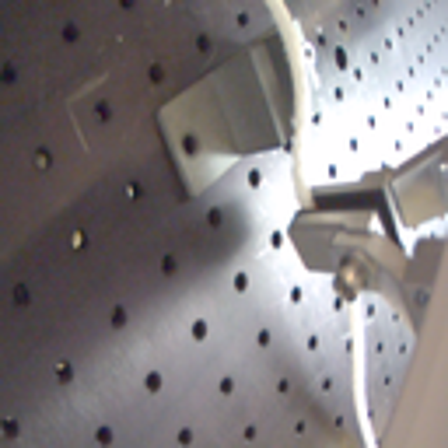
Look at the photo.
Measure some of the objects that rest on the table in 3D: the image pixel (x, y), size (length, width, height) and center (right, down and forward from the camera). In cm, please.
metal bracket: [243, 106]; [4.7, 2.9, 2.9]; [0.4, -3.1, 13.7] cm

